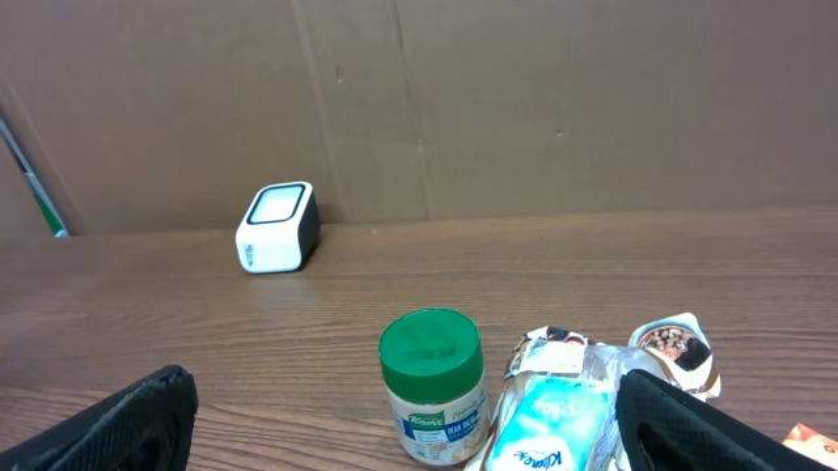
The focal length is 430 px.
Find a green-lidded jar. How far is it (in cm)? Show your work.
Location: (428, 346)
Opposite edges: (389, 393), (483, 381)
Size in pixels = √((483 - 389)² + (393 - 381)²) = 95 px
Physical size ≈ 5.7 cm
Distance = focal length · physical size / size in pixels = 430 · 5.7 / 95 = 25.8 cm
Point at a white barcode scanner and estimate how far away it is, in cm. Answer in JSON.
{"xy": [278, 233], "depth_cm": 55.5}
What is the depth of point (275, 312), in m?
0.486
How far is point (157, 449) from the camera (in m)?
0.082
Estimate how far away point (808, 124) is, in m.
0.491
